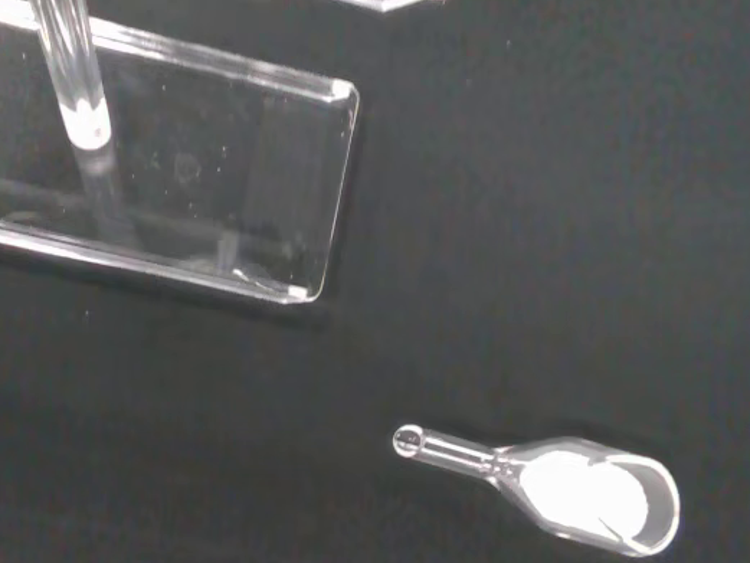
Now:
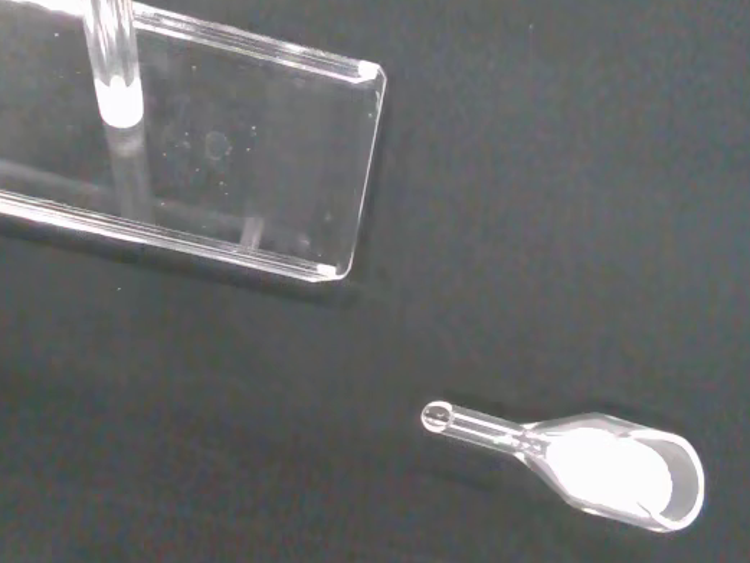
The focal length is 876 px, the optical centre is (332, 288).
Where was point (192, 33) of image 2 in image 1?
[162, 52]
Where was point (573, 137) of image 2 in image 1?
[550, 154]
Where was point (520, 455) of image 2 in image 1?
[492, 479]
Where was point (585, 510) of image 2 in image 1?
[558, 534]
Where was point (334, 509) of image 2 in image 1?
[304, 534]
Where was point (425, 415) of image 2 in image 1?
[396, 439]
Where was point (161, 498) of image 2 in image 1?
[128, 526]
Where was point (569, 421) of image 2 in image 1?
[542, 444]
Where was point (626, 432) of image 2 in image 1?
[602, 456]
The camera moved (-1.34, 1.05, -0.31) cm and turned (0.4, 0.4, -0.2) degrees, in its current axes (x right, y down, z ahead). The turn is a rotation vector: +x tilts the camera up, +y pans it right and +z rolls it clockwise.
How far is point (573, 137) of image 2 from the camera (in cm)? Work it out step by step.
In image 1: (550, 154)
Lens distortion: small
With the camera's turn undone = (550, 154) rotated by (-0.4, -0.4, 0.2) degrees = (544, 161)
Shift in x = 544 - 573 = -29 px
Pixels from centre = 544 - 332 = 212 px
Depth = (focal length * move right - pixels from centre * move ahead) / shift = (876 * (-1.34) - 212 * (-0.31)) / (-29) = (-1173.84 - (-65.72)) / (-29) = -1108.12 / (-29) = 38.2 cm
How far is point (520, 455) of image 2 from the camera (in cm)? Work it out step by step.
In image 1: (492, 479)
Lens distortion: small
With the camera's turn undone = (492, 479) rotated by (-0.4, -0.4, 0.2) degrees = (485, 486)
Shift in x = 485 - 520 = -35 px
Pixels from centre = 485 - 332 = 153 px
Depth = (focal length * move right - pixels from centre * move ahead) / shift = (876 * (-1.34) - 153 * (-0.31)) / (-35) = (-1173.84 - (-47.43)) / (-35) = -1126.41 / (-35) = 32.2 cm
